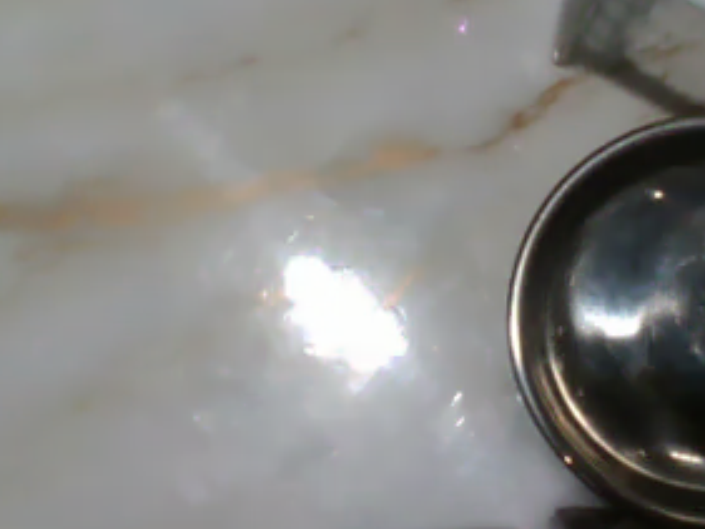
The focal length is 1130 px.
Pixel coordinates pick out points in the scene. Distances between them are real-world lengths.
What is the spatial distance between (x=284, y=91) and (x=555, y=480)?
0.312 feet

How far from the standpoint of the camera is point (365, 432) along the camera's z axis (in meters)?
0.23

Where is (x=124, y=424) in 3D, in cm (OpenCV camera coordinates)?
(-4.6, 3.2, 22.9)

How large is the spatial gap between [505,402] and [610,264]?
38mm

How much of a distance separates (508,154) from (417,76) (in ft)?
0.08

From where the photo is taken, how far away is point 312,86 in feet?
0.76

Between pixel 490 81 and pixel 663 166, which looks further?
pixel 490 81

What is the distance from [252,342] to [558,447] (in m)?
0.07

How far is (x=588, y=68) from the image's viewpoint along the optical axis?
228 millimetres

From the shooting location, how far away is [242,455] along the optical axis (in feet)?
0.74

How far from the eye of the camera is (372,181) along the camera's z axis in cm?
23.0

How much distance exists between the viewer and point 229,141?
0.763 ft

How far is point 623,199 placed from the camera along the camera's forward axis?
200 millimetres

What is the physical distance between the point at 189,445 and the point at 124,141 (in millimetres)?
63

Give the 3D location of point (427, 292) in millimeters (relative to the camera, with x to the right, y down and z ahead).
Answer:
(15, 6, 227)

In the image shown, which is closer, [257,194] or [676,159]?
[676,159]

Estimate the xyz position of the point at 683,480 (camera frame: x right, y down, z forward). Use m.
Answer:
(0.058, 0.038, 0.197)

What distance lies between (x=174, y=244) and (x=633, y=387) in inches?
3.75

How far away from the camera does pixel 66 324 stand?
23.2 cm

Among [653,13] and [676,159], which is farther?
[653,13]

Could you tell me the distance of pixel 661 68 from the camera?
227 millimetres
